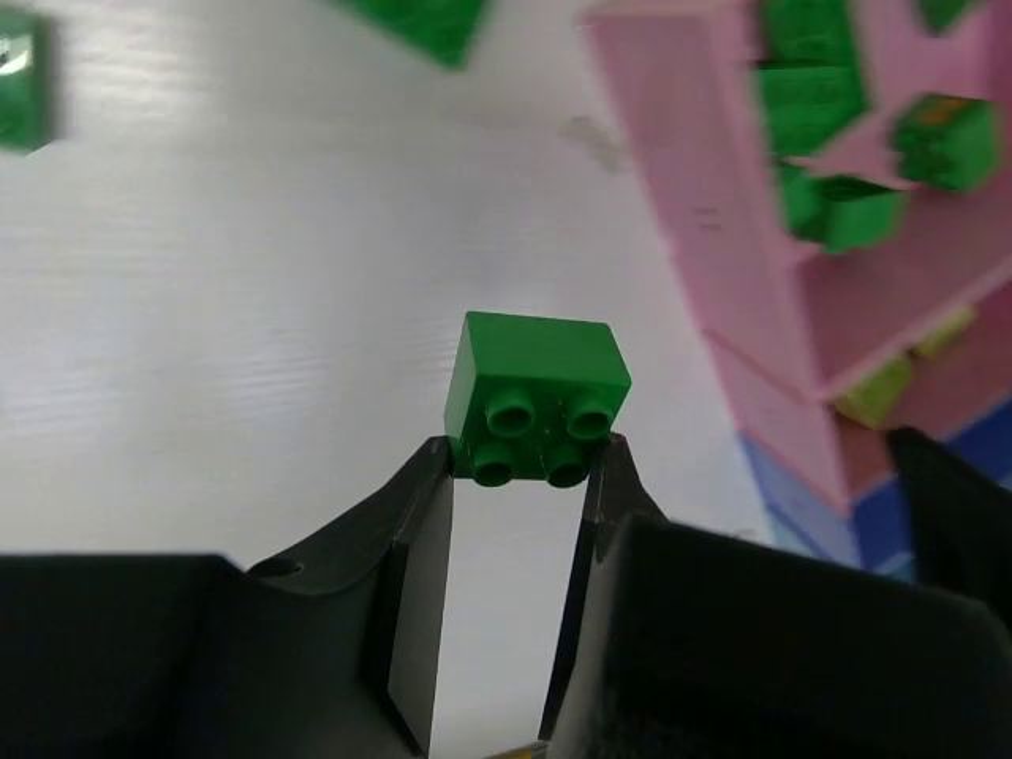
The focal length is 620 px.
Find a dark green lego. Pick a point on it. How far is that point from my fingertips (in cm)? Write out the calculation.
Where the fingertips would meet: pixel (480, 455), depth ≈ 14.9 cm
Dark green lego: pixel (535, 392), depth ≈ 12.5 cm
Forward = object depth - fingertip depth = 12.5 - 14.9 = -2.4 cm
Right of the fingertips ≈ 1.2 cm
Down from the fingertips ≈ -1.5 cm
Total distance = sqrt(forward^2 + right^2 + down^2) = sqrt((-2.4)^2 + 1.2^2 + (-1.5)^2) = 3.1 cm
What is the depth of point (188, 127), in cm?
18.1
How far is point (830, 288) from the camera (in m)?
0.27
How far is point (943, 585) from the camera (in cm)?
22.9
